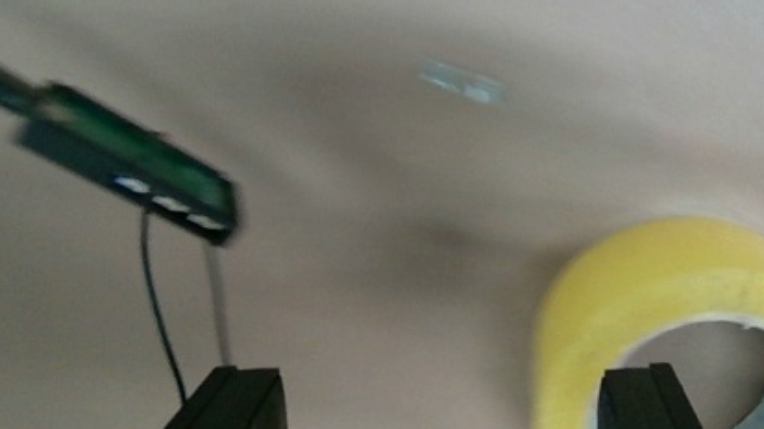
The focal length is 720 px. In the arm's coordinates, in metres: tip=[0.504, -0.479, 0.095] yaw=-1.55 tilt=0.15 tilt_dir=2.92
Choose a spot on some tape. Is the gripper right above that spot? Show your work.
Tape: at (707, 300)
Going straight down, the gripper lands at: (470, 240)
Gap right in the image ~ 0.071 m
Gap up in the image ~ 0.004 m
Image right, in the arm's axes = (cos(yaw), sin(yaw)) = (cos(-1.55), sin(-1.55)) = (0.021, -1.000)
Image up, in the arm's axes = (-sin(yaw), cos(yaw)) = (1.000, 0.021)
Move = gap right * image right + gap up * image up = 0.071 * (0.021, -1.000) + 0.004 * (1.000, 0.021) = (0.005, -0.071) m
Goal = tip + move = (0.504, -0.479) + (0.005, -0.071) = (0.509, -0.550) m
Length of the move = sqrt(0.005**2 + (-0.071)**2) = 0.071 m
Lined up (within 0.02 m)? 0.071 >= 0.02, so no
